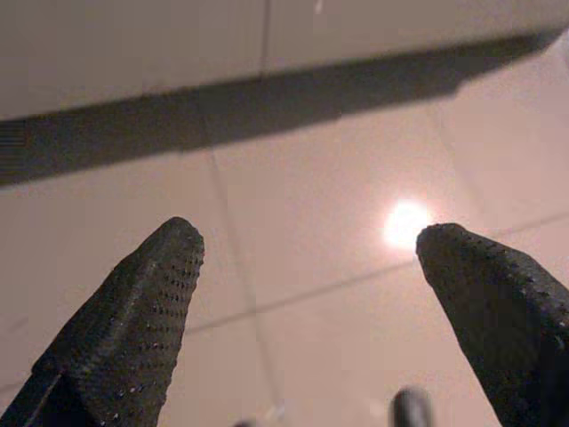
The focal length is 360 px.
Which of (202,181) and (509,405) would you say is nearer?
(509,405)

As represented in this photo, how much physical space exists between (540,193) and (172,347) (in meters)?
1.02

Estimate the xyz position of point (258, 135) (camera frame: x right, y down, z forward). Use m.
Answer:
(-0.068, -0.180, 0.849)

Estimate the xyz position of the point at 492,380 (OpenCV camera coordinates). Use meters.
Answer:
(0.041, 0.033, 0.072)

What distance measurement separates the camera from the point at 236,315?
2.316 feet

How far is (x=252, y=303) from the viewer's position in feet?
2.35

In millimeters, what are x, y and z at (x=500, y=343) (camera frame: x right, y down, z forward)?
(41, 25, 69)

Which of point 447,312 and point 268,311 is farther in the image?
point 268,311

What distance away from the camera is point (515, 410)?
0.213 ft

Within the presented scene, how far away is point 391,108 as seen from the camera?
2.887 ft

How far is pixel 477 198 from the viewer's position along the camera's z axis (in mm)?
848

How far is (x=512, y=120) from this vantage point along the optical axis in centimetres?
91.3

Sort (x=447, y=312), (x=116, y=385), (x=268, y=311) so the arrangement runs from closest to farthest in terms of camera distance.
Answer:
(x=116, y=385) < (x=447, y=312) < (x=268, y=311)

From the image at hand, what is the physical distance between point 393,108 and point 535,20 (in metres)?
0.41

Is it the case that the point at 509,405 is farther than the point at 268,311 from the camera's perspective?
No

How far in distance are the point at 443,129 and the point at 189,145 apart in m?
0.61

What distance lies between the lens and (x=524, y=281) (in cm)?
6.5

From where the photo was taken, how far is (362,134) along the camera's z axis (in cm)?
86.0

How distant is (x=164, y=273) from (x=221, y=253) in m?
0.68

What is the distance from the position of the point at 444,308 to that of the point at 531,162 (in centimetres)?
98.3

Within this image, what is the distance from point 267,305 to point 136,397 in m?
0.67

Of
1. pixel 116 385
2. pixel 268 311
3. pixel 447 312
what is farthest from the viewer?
pixel 268 311

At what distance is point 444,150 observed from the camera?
0.87 m
